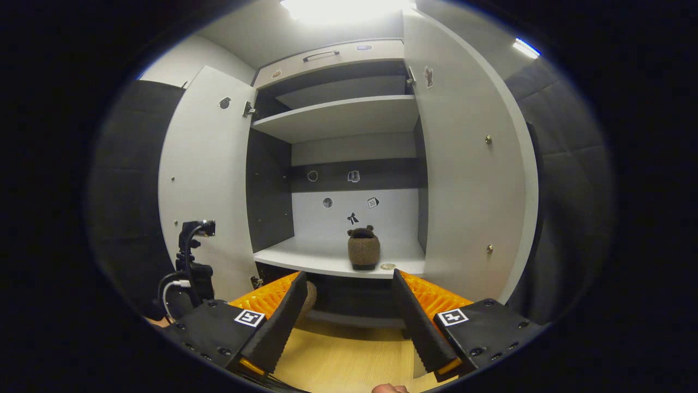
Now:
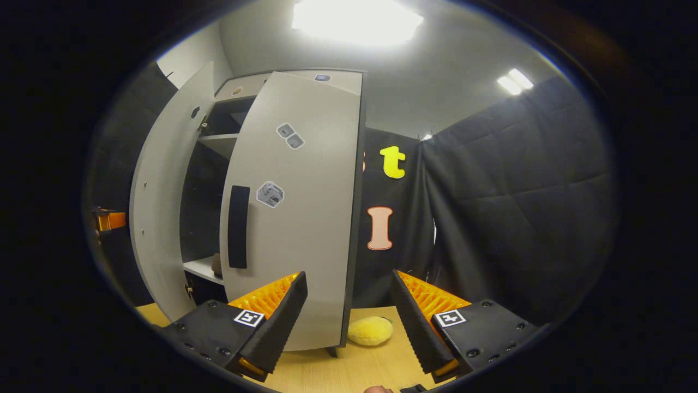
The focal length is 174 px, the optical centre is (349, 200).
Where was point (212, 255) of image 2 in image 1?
[286, 240]
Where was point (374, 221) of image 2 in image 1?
hidden
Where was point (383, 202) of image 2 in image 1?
hidden
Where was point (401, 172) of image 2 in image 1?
hidden
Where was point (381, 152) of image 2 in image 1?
hidden
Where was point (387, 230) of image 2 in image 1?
hidden
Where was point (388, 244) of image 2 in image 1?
hidden
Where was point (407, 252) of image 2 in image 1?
hidden
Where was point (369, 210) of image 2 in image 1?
hidden
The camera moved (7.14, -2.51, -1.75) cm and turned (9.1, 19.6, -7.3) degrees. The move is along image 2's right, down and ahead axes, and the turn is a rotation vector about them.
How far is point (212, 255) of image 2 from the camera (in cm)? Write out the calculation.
Same point in image 1: (286, 240)
Lens distortion: too large to triangulate
Depth by eye: about 47.9 cm
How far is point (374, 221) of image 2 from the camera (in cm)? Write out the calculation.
Same point in image 1: hidden, so can't triangulate
Depth by eye: about 108.1 cm
